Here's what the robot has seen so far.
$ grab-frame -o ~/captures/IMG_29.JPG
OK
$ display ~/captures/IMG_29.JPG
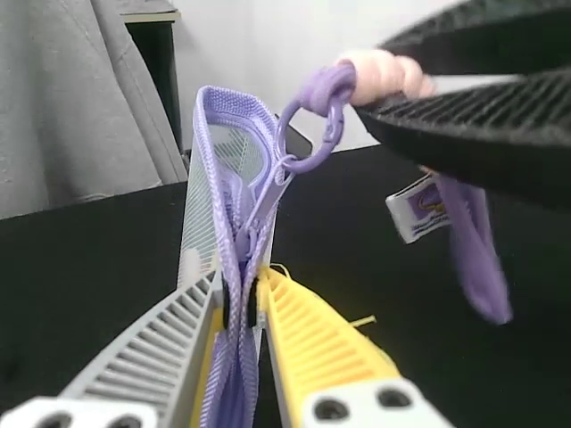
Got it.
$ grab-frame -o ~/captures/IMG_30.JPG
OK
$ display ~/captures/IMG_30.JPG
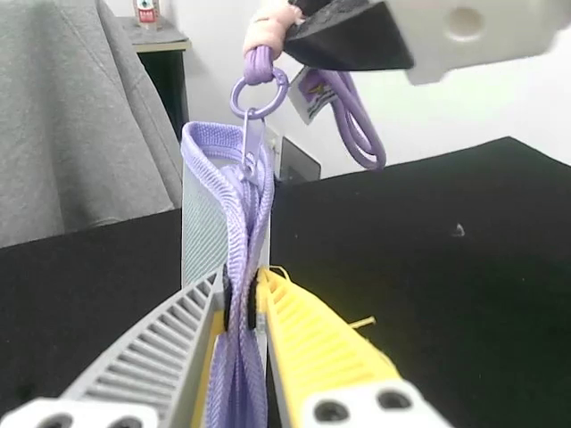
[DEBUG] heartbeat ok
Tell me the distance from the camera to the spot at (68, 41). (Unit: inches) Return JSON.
{"estimate_in": 18.1}

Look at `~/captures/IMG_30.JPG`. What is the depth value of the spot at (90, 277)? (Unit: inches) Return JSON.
{"estimate_in": 16.0}

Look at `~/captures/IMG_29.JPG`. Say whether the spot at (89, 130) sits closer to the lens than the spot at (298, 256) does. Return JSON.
{"estimate": false}

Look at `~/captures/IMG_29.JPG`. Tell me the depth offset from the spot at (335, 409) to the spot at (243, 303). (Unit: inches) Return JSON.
{"estimate_in": 2.2}

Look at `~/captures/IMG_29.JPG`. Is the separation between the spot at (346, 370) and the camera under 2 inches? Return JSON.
{"estimate": false}

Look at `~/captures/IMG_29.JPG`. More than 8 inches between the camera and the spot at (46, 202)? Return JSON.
{"estimate": true}

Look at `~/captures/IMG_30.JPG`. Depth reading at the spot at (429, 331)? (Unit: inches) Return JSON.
{"estimate_in": 14.4}

